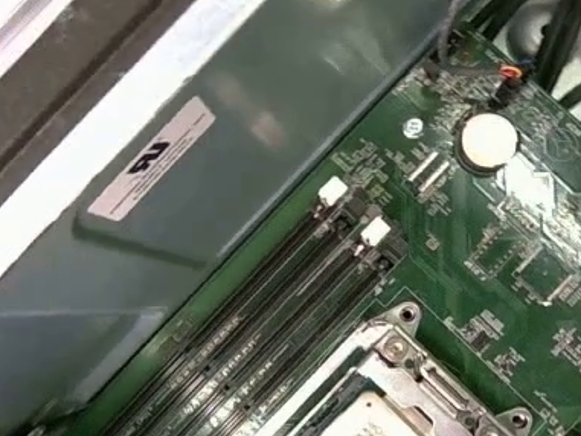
Looking at this photo, is the spot at 171,301 or the spot at 48,173 farther from where the picture was taken? spot at 171,301
In this picture, how far from the camera is the spot at 252,275, in meters? Just the number. 0.223
How much distance lies between the spot at 391,404 and the spot at 195,423, point to point, in meters? Just the number. 0.073
Could you estimate how far the spot at 391,404 is from the camera, in meters? Just the number. 0.210
Let me check the distance from the spot at 545,203 to the spot at 48,173. In meters, please. Just the number. 0.188
For this image, determine the depth of the spot at 545,203. In meters, please. Just the number. 0.221
